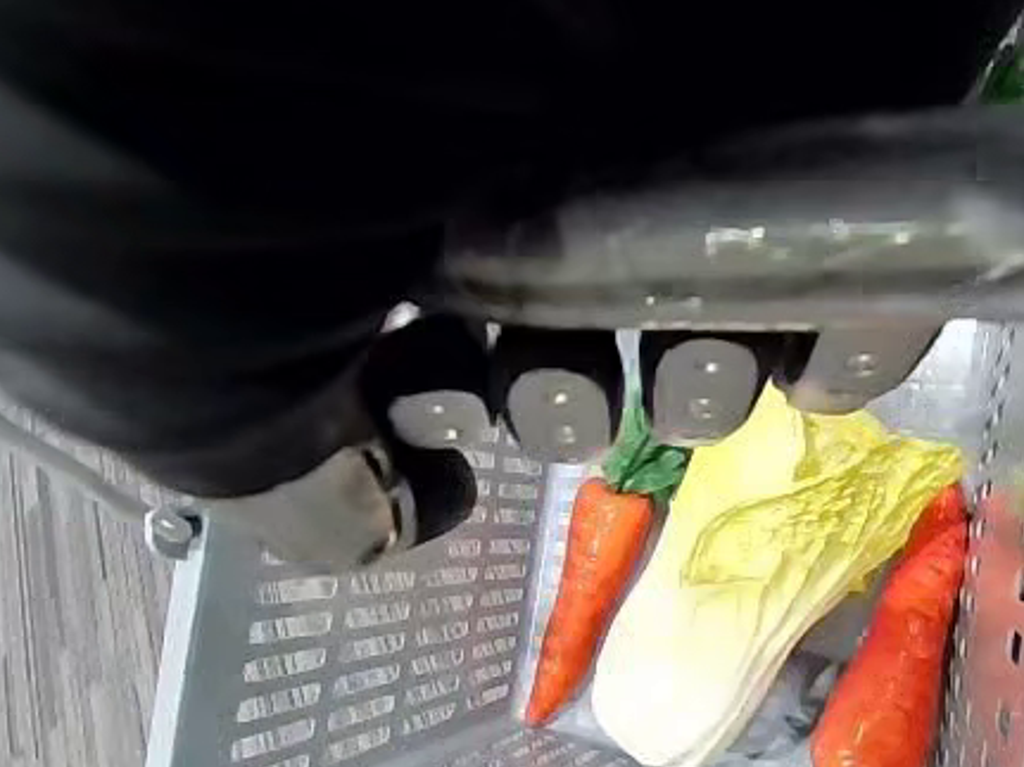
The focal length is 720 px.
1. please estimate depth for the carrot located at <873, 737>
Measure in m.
0.290 meters
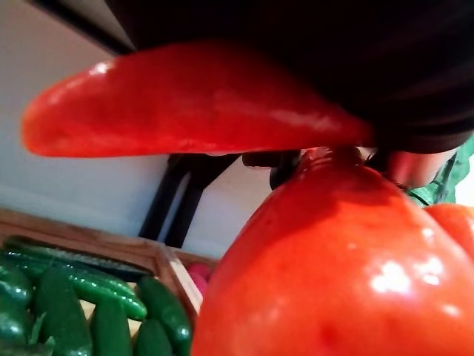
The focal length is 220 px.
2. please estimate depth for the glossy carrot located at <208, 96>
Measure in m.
0.063 meters
